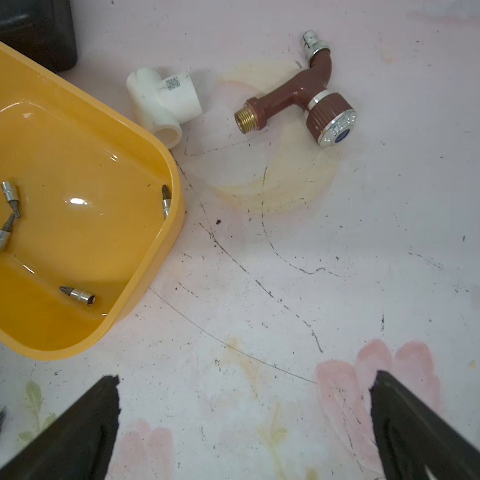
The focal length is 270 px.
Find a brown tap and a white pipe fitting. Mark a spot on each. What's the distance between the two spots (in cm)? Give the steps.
Brown tap: pixel (329, 112), depth ≈ 22.7 cm
White pipe fitting: pixel (167, 104), depth ≈ 23.4 cm
Gap across the image ≈ 14.0 cm
Depth gap = 23.4 − 22.7 = 0.7 cm
Straight-line distance = √(gap across the image² + depth gap²) = √(14.0² + 0.7²) = 14.0 cm
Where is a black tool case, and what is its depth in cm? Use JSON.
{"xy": [33, 39], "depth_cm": 23.6}
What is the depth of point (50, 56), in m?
0.26
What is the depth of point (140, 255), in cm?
24.7
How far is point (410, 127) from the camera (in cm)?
26.1
